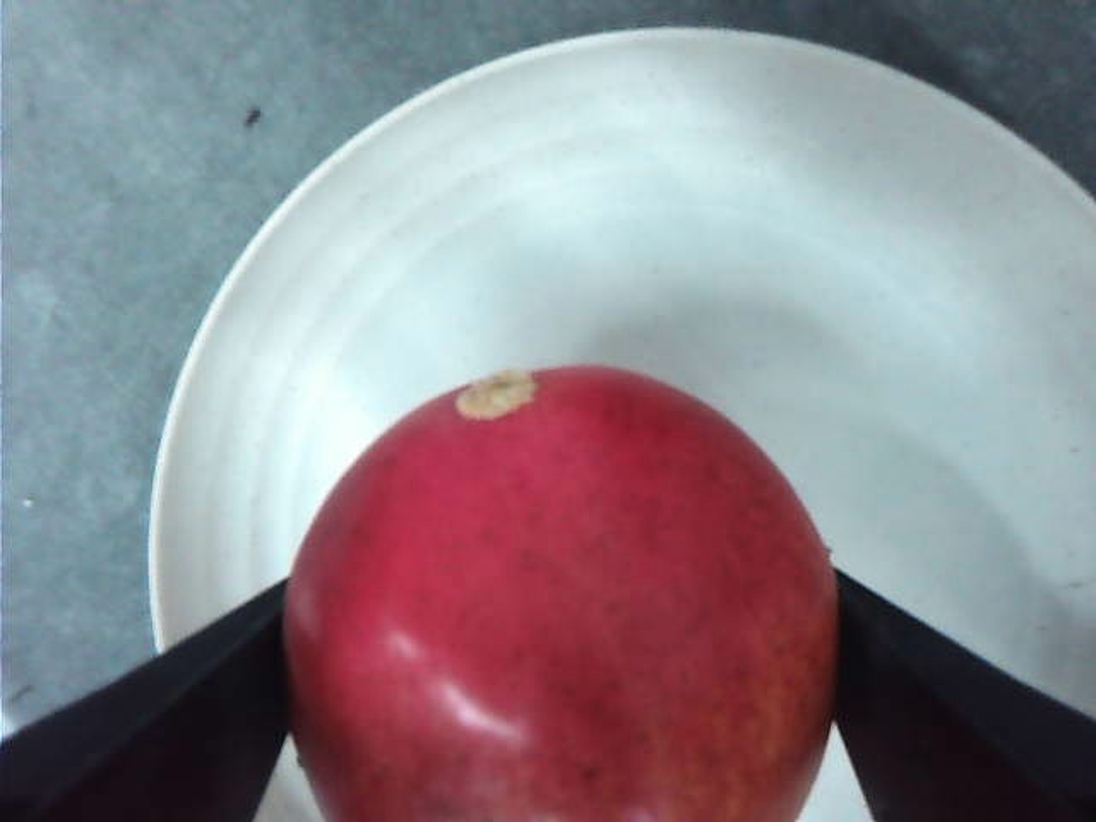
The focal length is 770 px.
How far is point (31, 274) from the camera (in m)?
0.194
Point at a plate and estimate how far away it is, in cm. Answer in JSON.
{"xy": [891, 276], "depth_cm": 15.4}
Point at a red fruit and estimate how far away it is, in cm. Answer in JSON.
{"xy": [564, 600], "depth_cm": 8.1}
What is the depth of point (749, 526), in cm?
9.1
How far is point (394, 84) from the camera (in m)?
0.174
